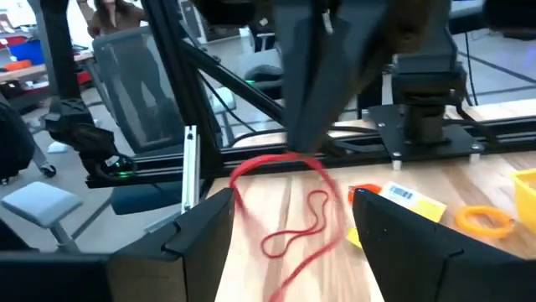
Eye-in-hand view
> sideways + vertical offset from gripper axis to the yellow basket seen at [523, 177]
right 0.252 m; down 0.066 m
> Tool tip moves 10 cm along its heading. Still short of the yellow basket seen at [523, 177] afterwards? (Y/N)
Y
